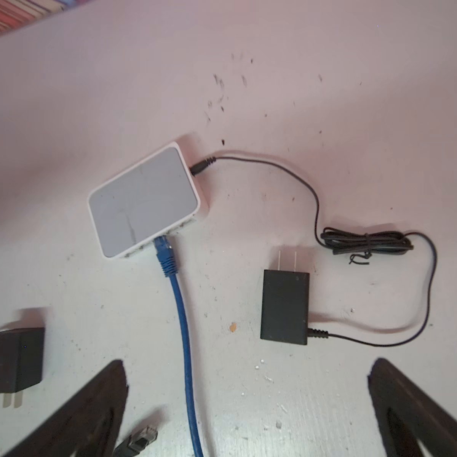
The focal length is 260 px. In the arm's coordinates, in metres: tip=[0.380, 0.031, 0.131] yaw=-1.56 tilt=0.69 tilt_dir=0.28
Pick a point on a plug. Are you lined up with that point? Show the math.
Plug: at (285, 294)
Going straight down, the gripper lands at: (270, 327)
Offset right in the picture ≈ 0.012 m
Offset up in the picture ≈ 0.022 m
Picture right, in the arm's axes = (cos(yaw), sin(yaw)) = (cos(-1.56), sin(-1.56)) = (0.011, -1.000)
Picture up, in the arm's axes = (-sin(yaw), cos(yaw)) = (1.000, 0.011)
Move = offset right × picture right + offset up × picture up = 0.012 × (0.011, -1.000) + 0.022 × (1.000, 0.011) = (0.022, -0.012) m
Goal = tip + move = (0.380, 0.031) + (0.022, -0.012) = (0.402, 0.019) m
Distance to move = √(0.022² + (-0.012)²) = 0.025 m
Lined up (within 0.02 m)? 0.025 ≥ 0.02, so no
